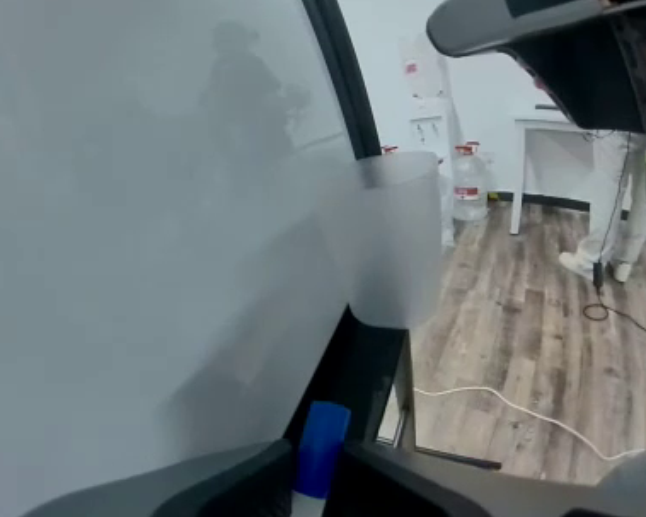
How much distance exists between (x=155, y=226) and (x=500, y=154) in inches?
98.41

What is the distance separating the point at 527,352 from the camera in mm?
923

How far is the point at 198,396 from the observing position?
0.256 feet

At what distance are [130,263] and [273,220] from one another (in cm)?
7.0

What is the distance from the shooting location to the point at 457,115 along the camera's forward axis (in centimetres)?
192.5

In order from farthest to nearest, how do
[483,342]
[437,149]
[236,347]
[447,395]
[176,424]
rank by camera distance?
1. [437,149]
2. [483,342]
3. [447,395]
4. [236,347]
5. [176,424]

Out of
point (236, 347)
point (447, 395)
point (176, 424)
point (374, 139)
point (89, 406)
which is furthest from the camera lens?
point (447, 395)

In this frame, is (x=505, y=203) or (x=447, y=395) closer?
(x=447, y=395)

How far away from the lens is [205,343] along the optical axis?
84mm

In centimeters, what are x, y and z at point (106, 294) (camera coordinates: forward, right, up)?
(5.8, -5.9, -0.7)

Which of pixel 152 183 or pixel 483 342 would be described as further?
pixel 483 342

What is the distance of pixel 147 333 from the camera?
66 millimetres

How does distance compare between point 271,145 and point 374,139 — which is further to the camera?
point 374,139

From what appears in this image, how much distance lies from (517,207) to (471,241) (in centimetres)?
39.0

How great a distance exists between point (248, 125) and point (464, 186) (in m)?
2.12

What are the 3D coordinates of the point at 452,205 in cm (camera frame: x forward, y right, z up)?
(182.8, 94.7, 41.6)

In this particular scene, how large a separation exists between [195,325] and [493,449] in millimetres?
1080

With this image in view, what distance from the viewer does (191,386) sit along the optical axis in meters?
0.08

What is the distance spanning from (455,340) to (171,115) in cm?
129.5

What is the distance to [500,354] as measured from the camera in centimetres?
96.4

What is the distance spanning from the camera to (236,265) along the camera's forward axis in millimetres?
102

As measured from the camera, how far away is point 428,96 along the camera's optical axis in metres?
1.81

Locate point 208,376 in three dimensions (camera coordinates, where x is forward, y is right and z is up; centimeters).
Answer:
(8.3, -4.3, -4.2)
